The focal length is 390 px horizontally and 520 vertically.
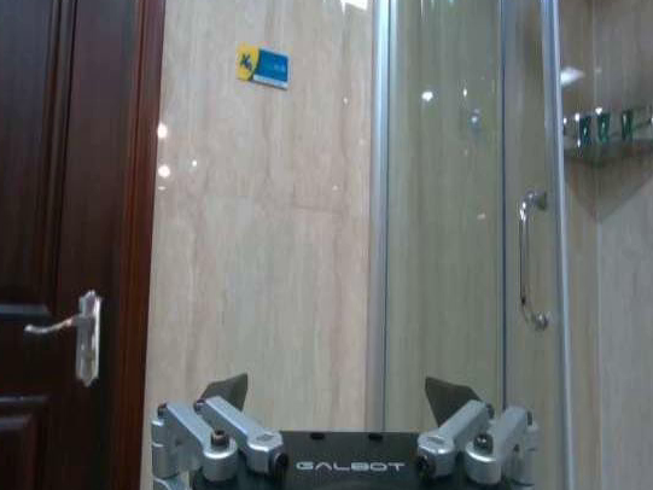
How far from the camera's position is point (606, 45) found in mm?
1357

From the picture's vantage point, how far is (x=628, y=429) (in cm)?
118.0

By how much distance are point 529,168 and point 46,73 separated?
3.134 feet

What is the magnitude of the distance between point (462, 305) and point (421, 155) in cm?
31.3

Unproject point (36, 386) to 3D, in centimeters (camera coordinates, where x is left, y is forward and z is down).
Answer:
(59.4, 77.7, 21.8)

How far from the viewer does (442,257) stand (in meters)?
0.82

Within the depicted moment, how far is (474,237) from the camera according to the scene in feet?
2.44

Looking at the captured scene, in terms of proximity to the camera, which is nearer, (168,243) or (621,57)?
(168,243)

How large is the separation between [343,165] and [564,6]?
3.257ft

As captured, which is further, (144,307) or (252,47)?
(252,47)

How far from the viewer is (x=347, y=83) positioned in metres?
0.95

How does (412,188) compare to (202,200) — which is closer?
(202,200)

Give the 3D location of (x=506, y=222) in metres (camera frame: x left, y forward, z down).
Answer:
(-0.303, 0.668, -0.028)

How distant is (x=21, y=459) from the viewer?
2.493ft

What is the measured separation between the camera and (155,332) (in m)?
0.77

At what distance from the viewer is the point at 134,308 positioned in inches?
29.98

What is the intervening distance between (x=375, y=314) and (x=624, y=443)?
2.889 feet
